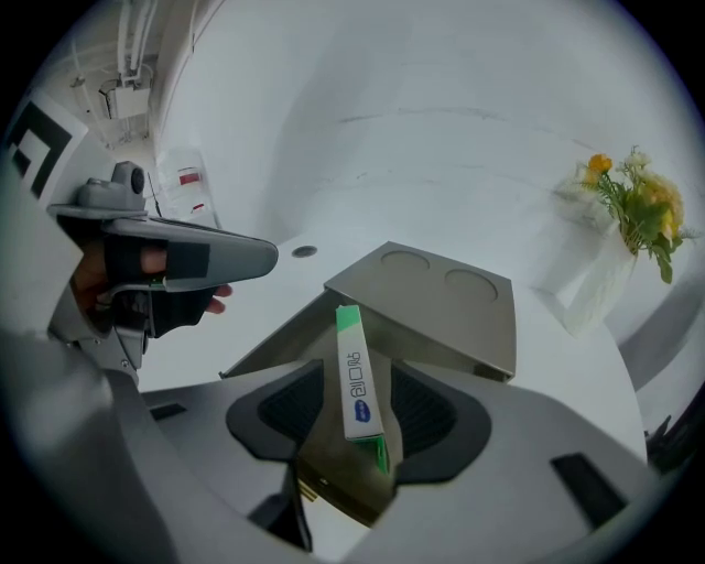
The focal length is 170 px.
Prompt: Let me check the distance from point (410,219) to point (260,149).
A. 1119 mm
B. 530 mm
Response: B.

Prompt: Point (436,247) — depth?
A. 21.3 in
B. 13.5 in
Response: B.

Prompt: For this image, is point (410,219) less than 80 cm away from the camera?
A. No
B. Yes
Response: B.

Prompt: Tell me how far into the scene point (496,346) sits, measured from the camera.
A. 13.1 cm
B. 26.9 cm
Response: A.

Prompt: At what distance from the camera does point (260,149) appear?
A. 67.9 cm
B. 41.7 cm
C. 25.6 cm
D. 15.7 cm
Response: B.

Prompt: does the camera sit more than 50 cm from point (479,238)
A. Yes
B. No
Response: B.

